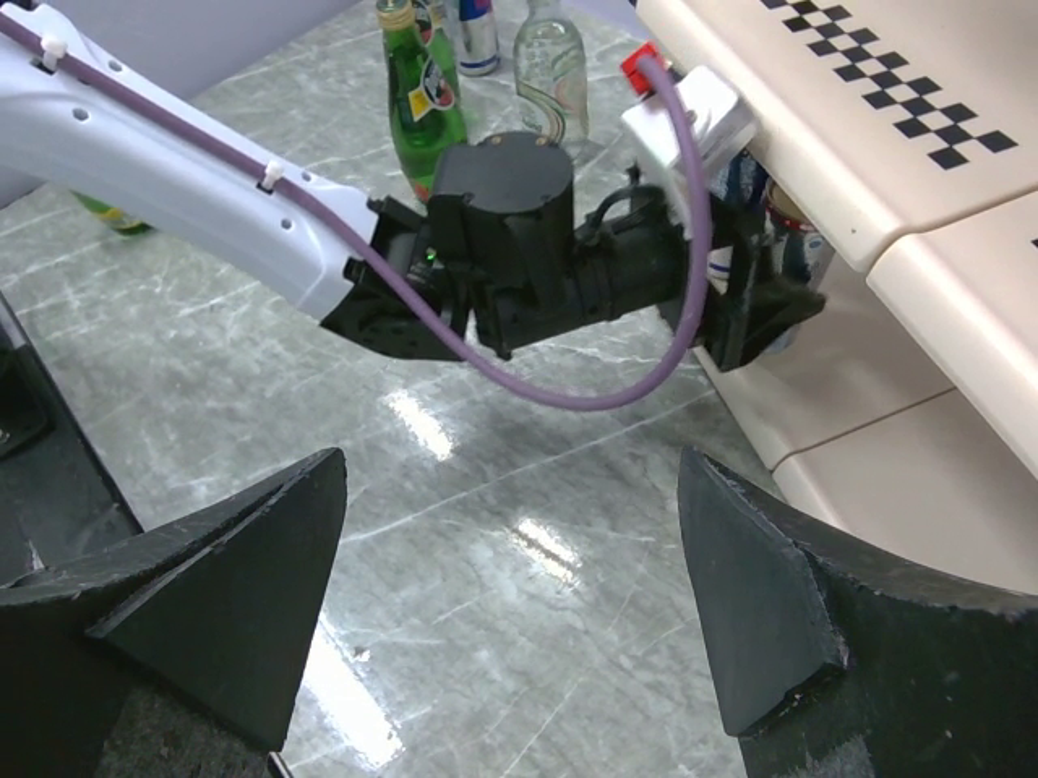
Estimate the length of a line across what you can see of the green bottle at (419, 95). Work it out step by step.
True size ≈ 5.2 cm
Opposite edges: (390, 104), (449, 86)
Size in the image = √((449 − 390)² + (104 − 86)²) = 62 px
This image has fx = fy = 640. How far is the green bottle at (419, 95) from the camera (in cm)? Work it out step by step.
Distance = focal length × true size / size in the image = 640 × 5.2 / 62 = 53.7 cm
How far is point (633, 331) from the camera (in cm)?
52.6
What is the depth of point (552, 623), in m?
0.415
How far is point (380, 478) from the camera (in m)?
0.482
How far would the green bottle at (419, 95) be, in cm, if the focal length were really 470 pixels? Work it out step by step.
Distance = focal length × true size / size in the image = 470 × 5.2 / 62 = 39.4 cm
